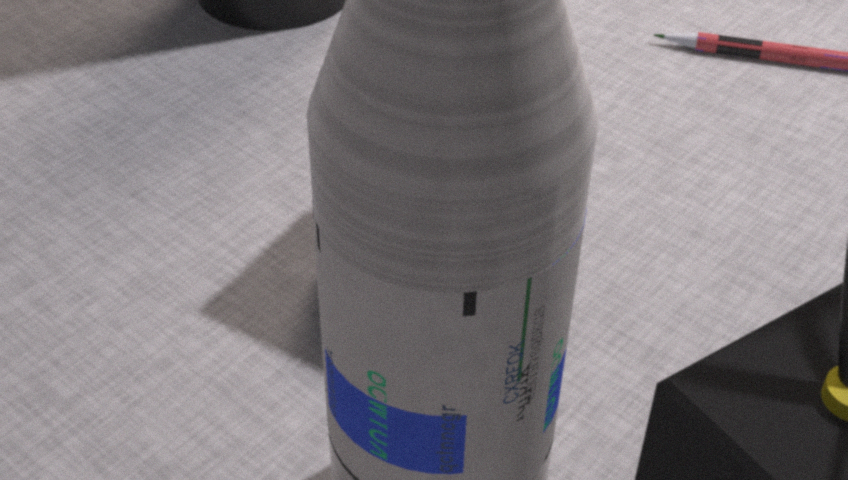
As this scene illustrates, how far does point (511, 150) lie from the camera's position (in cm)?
20.5

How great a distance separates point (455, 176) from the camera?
0.205 metres

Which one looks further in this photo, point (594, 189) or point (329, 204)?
point (594, 189)

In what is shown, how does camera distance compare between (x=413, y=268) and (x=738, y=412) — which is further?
(x=738, y=412)

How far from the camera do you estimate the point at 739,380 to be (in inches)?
11.15

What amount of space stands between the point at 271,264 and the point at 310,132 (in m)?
0.179

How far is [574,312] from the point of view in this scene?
1.248 feet

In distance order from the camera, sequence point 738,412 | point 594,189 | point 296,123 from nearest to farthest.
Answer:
point 738,412, point 594,189, point 296,123

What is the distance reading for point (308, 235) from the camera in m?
0.408

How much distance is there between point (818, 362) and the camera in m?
0.288

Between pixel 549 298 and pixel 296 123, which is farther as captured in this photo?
pixel 296 123

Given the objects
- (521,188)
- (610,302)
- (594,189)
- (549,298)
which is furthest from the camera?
(594,189)

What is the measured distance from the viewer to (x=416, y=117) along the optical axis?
0.202 metres

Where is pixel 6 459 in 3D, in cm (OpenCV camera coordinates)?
(-12.4, 6.5, 33.1)

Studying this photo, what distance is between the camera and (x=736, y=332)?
14.73 inches

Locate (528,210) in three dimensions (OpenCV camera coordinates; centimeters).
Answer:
(2.0, -0.6, 21.3)

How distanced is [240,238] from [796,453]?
0.710 ft

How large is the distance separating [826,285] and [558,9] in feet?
0.747

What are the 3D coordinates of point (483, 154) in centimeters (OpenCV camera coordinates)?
(1.1, -1.6, 20.4)

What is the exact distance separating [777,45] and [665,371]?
0.203 meters

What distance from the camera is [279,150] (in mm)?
446

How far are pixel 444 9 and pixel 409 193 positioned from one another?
0.114ft
